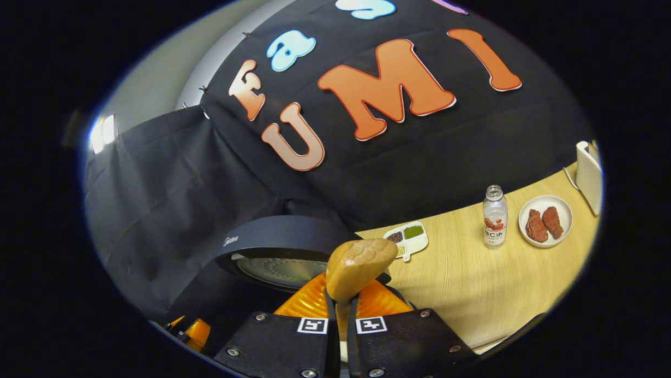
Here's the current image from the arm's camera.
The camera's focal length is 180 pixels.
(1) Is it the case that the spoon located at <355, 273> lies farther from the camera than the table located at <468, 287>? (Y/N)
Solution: N
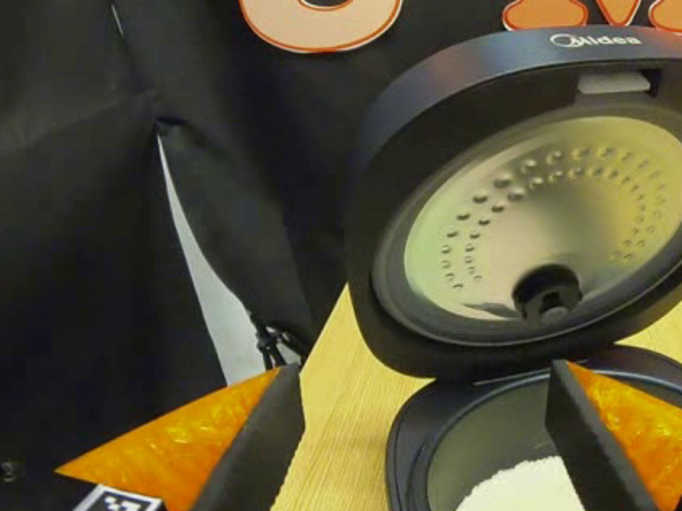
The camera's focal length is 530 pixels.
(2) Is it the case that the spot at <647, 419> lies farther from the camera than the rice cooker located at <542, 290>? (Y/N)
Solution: N
